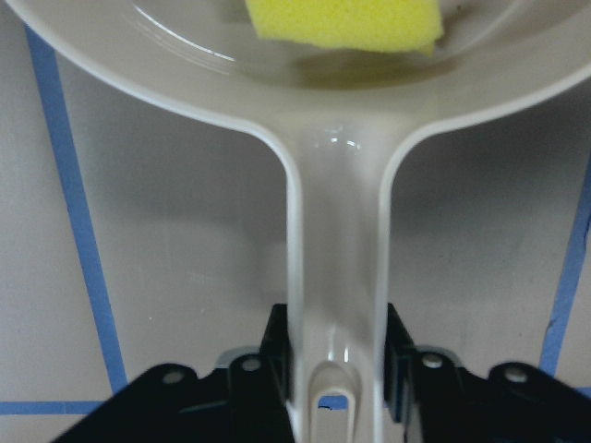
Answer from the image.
How far does the surface at (59, 346) sit from the surface at (354, 216) (inches)? Number only.
7.2

How far does the surface at (303, 266) sit from the surface at (389, 58) (inches)? Number only.
3.6

How far does the surface at (361, 312) sit from the surface at (358, 149) (inches)? Number only.
2.2

Is the surface at (361, 312) less than 3 inches from the camera? (yes/no)
no

How far away from the viewer does the surface at (358, 149) sit (inches)? Number only.
5.7

How far off is the surface at (389, 58) from whoever took this picture (inches)? Number only.
6.7

Ranking the surface at (303, 266) and the surface at (59, 346) by distance from the camera, which comes out farther?
surface at (59, 346)

